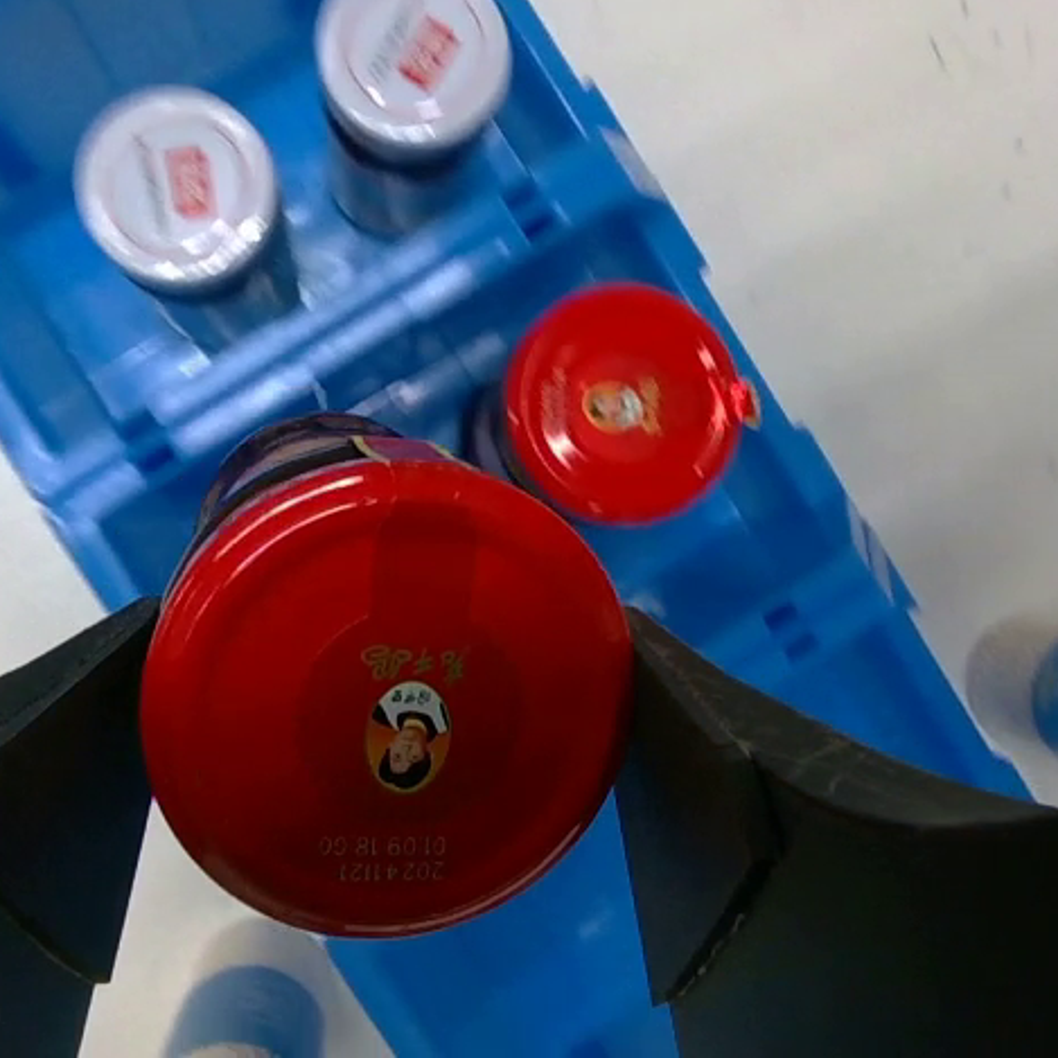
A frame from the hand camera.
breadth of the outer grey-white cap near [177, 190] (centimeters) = 6
